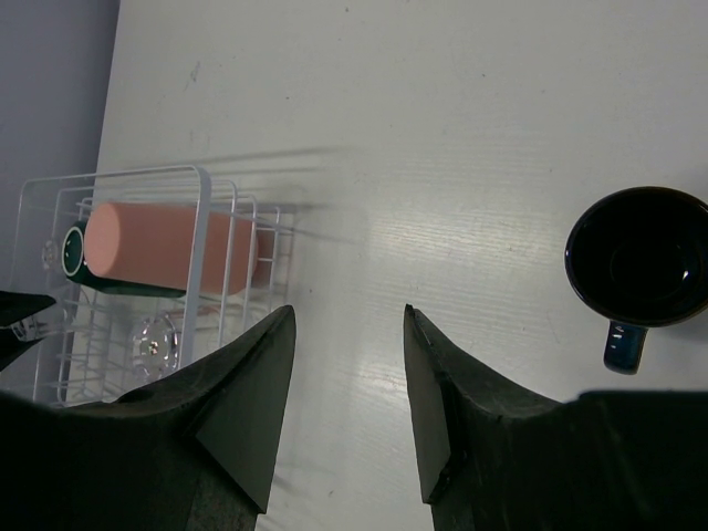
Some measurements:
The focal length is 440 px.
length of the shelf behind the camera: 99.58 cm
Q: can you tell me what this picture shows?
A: a gripper's two dark fingers reach over a pale tabletop with a dark mug on the right and a white wire rack holding a pink cup-like item and other dishes on the left.
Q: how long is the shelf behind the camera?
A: 99.58 cm
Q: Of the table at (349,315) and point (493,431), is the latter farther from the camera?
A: no
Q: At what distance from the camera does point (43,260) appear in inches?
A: 26 inches
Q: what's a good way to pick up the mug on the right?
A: grip it by the handle
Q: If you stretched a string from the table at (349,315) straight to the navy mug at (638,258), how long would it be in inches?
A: 9 inches
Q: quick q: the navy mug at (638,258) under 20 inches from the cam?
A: yes
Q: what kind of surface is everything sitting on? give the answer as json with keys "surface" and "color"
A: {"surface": "table", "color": "white"}
